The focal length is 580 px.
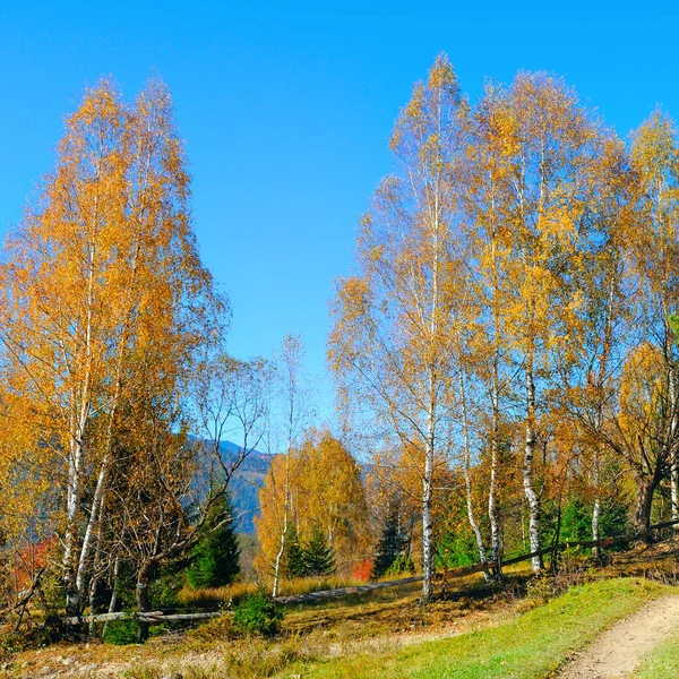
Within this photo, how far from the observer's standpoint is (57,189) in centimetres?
1512

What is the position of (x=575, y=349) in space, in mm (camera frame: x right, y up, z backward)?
(6153, -251, -15102)

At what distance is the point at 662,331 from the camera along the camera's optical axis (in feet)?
54.3

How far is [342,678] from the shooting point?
338 inches

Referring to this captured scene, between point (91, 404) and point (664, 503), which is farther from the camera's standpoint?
point (664, 503)

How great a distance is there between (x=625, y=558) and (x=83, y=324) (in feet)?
51.1

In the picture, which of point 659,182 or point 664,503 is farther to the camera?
point 664,503

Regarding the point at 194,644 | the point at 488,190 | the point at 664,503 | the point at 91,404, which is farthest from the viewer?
the point at 664,503

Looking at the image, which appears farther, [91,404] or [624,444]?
[624,444]

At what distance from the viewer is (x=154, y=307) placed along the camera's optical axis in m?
14.8

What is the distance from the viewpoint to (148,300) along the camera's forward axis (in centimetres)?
1462

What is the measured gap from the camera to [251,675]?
31.7 feet

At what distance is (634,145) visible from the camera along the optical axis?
19.3 meters

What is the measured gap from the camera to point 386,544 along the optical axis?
118 feet

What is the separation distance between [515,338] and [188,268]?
29.5 feet

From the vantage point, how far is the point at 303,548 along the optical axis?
31.2 meters

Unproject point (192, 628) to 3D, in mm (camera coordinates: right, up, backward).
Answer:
(-3300, -6510, -13039)

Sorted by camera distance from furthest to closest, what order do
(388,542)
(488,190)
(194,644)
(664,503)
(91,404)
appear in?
(388,542)
(664,503)
(488,190)
(91,404)
(194,644)

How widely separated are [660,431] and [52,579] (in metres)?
16.0

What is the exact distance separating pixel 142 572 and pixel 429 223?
11.1m

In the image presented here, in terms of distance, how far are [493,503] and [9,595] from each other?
12.1 metres

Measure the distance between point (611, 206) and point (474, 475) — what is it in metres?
8.71

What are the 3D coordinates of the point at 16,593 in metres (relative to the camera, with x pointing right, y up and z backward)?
(-7.43, -5.84, -13.32)
